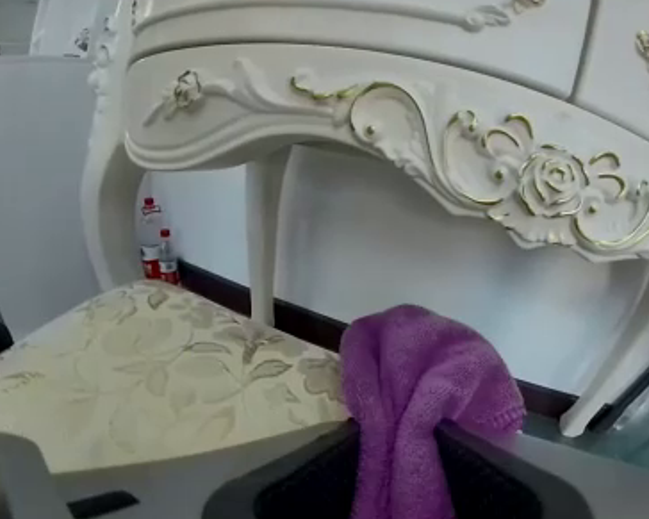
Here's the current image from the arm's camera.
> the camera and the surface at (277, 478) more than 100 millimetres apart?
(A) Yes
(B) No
(B) No
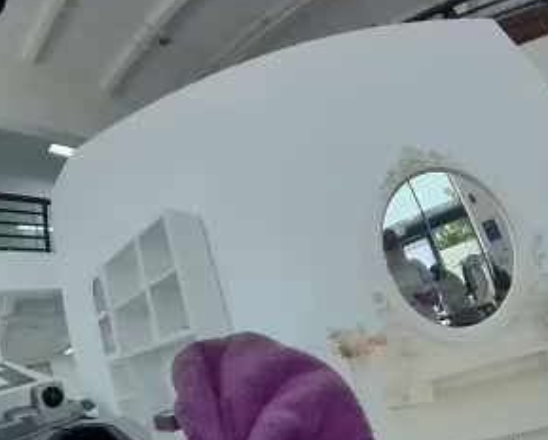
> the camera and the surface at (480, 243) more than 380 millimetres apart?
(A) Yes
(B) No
(A) Yes
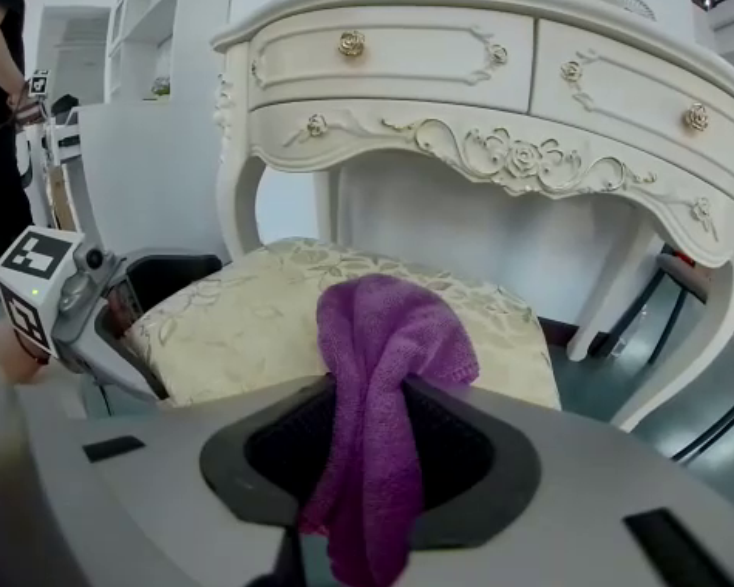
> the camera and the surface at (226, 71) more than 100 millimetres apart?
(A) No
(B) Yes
(B) Yes
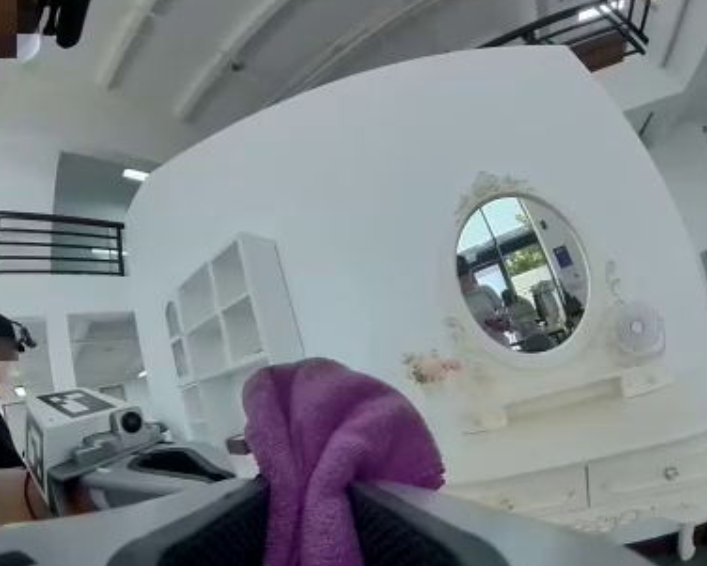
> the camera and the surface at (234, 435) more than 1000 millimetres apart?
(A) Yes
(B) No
(A) Yes
